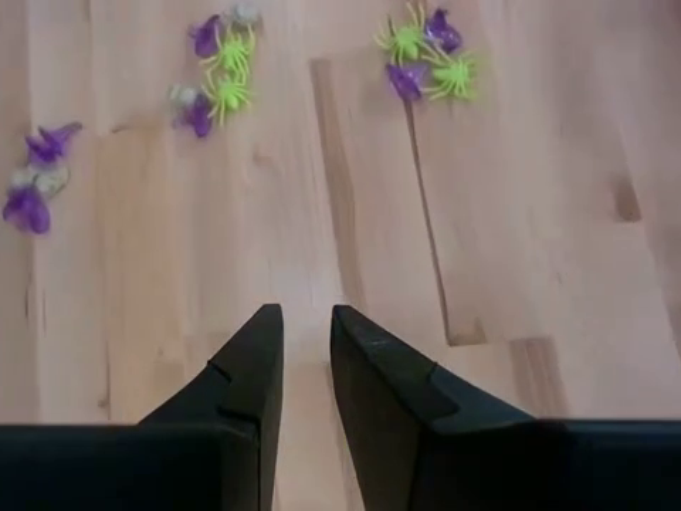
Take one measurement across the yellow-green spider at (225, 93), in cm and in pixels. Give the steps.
Real size ~ 2.2 cm
Edges: (220, 76), (232, 113)
Size in the image = sqrt((232 - 220)**2 + (113 - 76)**2) = 39 px
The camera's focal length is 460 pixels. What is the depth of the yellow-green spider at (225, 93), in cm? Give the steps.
Distance = focal length * real size / size in the image = 460 * 2.2 / 39 = 25.9 cm
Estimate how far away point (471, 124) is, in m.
0.217
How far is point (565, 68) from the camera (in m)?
0.209
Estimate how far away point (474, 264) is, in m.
0.208
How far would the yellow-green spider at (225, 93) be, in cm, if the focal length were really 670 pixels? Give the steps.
Distance = focal length * real size / size in the image = 670 * 2.2 / 39 = 37.8 cm
